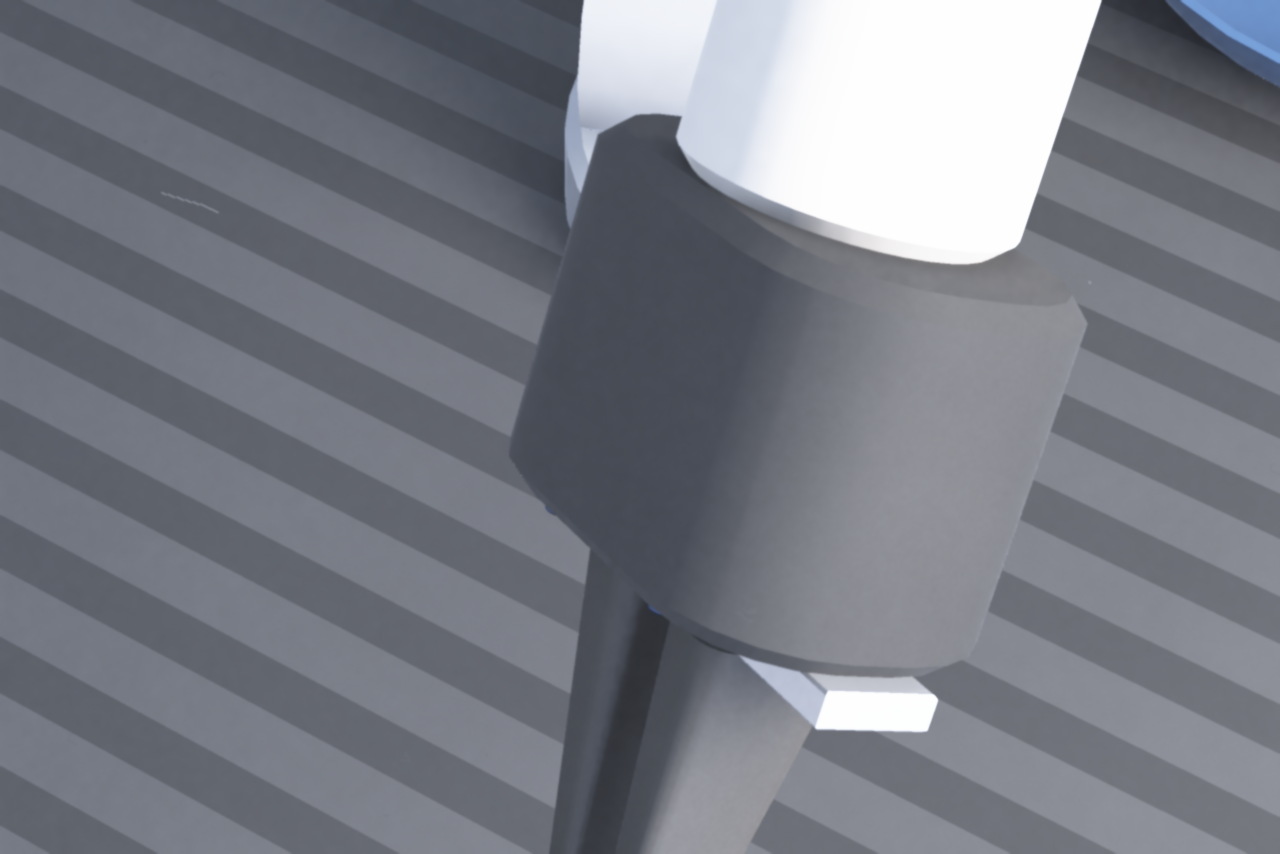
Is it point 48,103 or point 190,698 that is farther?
point 48,103

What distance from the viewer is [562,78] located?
840mm

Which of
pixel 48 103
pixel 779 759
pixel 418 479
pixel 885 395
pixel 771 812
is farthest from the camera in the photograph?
pixel 48 103

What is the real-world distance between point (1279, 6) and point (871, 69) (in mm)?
488

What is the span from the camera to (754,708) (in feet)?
1.442

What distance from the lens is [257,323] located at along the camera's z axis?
2.587 feet

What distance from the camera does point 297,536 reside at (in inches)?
29.57

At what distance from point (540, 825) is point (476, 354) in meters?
0.141

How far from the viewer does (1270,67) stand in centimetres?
79.0

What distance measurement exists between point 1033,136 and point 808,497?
6.1 centimetres

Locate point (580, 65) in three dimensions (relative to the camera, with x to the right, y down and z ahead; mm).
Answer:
(-15, -88, 715)

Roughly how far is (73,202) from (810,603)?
44.8 cm

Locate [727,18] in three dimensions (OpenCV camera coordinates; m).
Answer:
(0.012, -0.058, 0.416)

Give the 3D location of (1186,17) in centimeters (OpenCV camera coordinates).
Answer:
(15.0, -11.3, 80.4)

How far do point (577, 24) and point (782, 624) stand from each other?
0.467 metres

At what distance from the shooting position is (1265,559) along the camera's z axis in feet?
2.479

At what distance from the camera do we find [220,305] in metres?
0.791

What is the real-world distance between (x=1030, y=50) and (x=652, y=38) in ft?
1.010

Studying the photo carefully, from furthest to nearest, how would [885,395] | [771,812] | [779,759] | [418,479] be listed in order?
[418,479] > [771,812] > [779,759] > [885,395]

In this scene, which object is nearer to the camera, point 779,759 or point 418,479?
point 779,759

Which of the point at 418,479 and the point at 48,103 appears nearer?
the point at 418,479

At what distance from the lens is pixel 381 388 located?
778mm

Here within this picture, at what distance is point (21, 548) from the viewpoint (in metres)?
0.747
